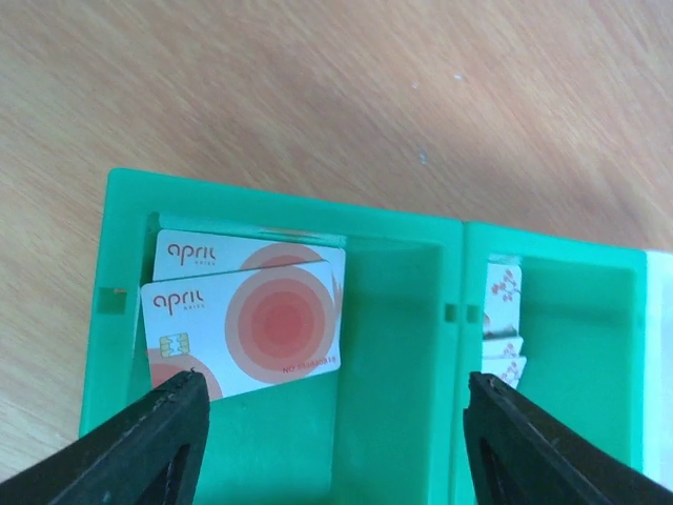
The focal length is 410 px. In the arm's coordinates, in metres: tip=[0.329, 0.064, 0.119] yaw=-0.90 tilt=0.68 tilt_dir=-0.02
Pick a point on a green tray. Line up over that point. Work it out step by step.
Green tray: at (368, 431)
Where the gripper would land: (236, 335)
Offset right in the picture ~ 0.055 m
Offset up in the picture ~ -0.043 m
Picture right, in the arm's axes = (cos(yaw), sin(yaw)) = (cos(-0.90), sin(-0.90)) = (0.622, -0.783)
Picture up, in the arm's axes = (-sin(yaw), cos(yaw)) = (0.783, 0.622)
Move = offset right * picture right + offset up * picture up = 0.055 * (0.622, -0.783) + (-0.043) * (0.783, 0.622) = (0.001, -0.070) m
Goal = tip + move = (0.329, 0.064) + (0.001, -0.070) = (0.330, -0.006) m
Distance to move = sqrt(0.001**2 + (-0.070)**2) = 0.070 m
Already lined up (within 0.02 m)? 0.070 >= 0.02, so no
